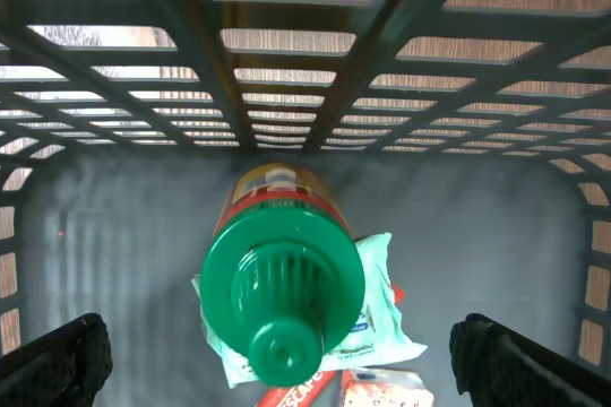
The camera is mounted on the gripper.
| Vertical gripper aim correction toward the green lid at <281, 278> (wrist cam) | Up. |
